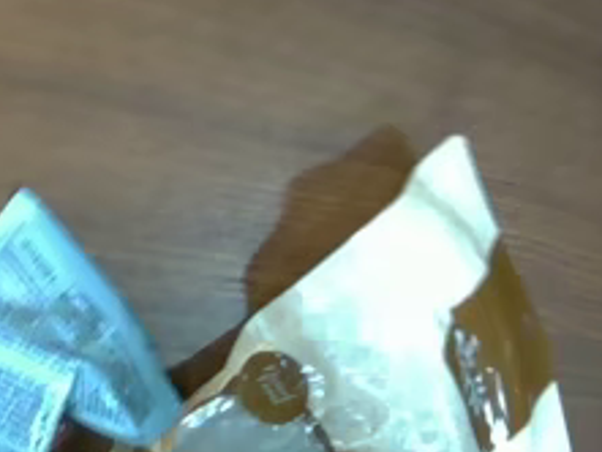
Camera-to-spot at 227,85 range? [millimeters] 278
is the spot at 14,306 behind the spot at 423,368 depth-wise no
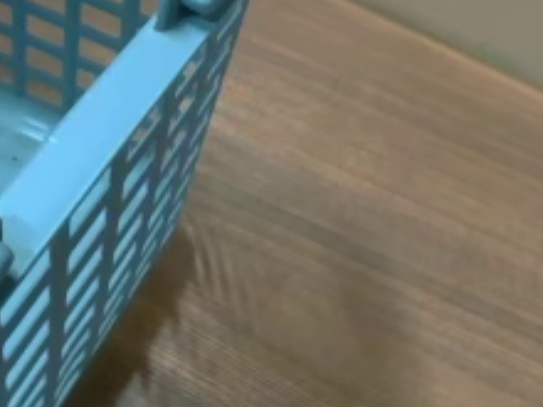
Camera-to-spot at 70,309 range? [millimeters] 295
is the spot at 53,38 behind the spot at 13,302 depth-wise yes
